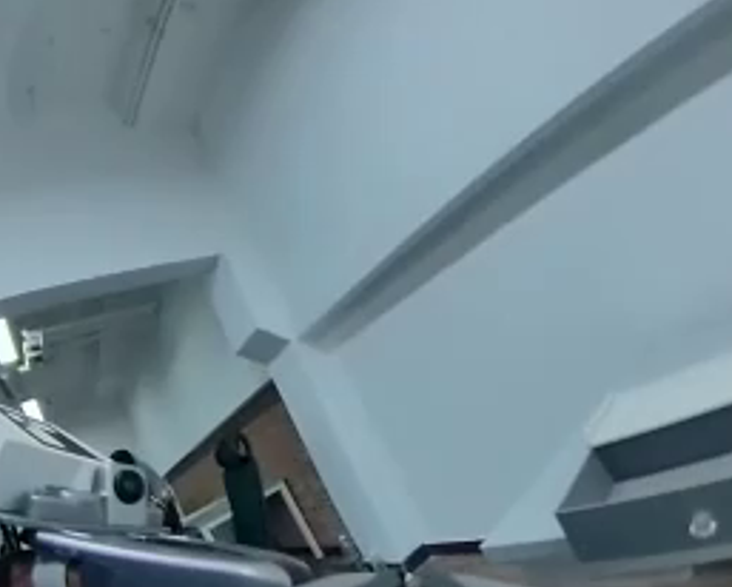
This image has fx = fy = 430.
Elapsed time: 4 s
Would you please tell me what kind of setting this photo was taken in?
An indoor room with pale walls.
Check which of the point at pixel (719, 482) and the point at (21, 400) is farther from the camera.
the point at (21, 400)
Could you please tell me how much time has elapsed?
4 seconds.
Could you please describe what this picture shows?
It is a tilted, slightly blurry view of a room with pale walls and a long beam, with assorted equipment at the lower left and a dark grey box-like object with a round knob-like detail at the lower right.
Any idea how far the point at (719, 235) is from the point at pixel (719, 482)? Answer in cm. Say it as you would aloud.
one hundred eleven centimetres
What's the camera's distance to the point at (719, 235)? Answer in cm. Say it as you would aloud.
ninety-eight centimetres
